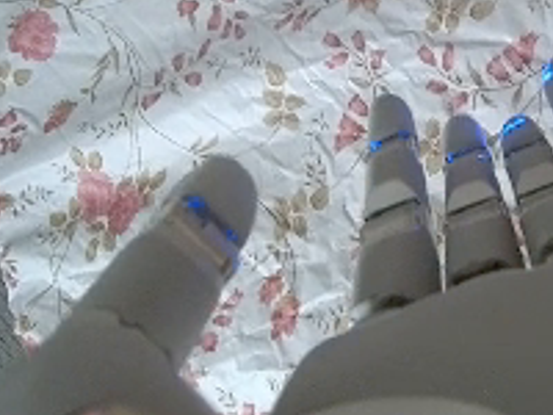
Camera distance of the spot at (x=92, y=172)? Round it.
78 cm

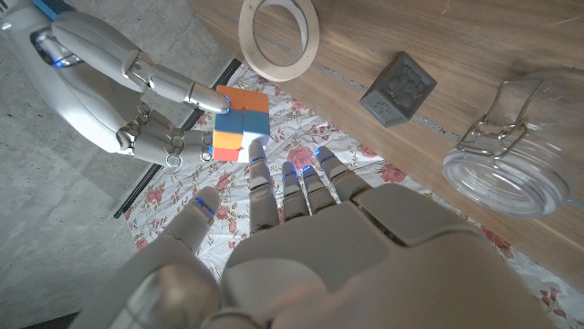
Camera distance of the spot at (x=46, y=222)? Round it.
80 cm

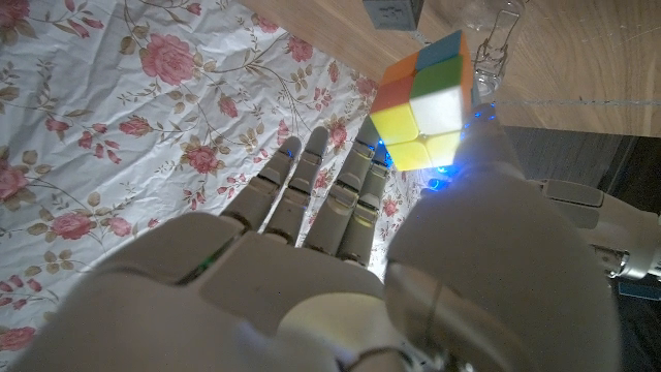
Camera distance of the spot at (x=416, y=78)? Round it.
12 cm

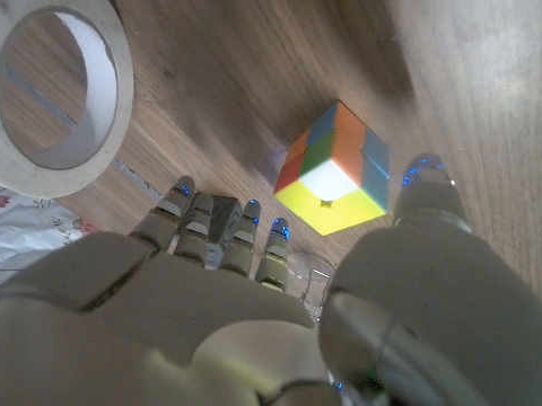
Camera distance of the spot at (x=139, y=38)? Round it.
16 cm

